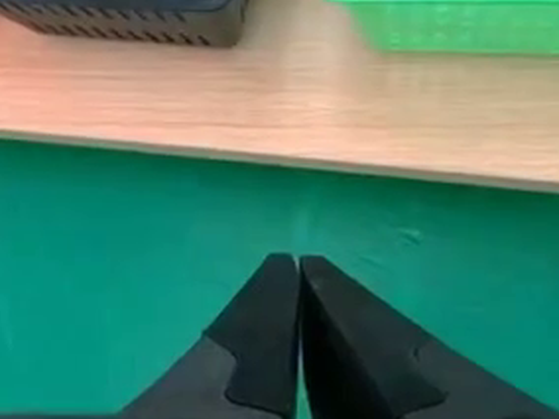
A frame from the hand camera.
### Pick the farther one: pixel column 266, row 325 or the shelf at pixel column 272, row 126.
the shelf at pixel column 272, row 126

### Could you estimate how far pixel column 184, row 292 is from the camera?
26.0 centimeters

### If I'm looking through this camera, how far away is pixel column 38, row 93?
24.5 centimeters

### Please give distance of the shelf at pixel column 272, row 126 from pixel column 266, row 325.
15.3 centimeters

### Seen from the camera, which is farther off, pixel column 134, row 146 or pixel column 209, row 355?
pixel column 134, row 146

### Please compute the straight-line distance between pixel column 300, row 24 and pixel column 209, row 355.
18.5 centimeters

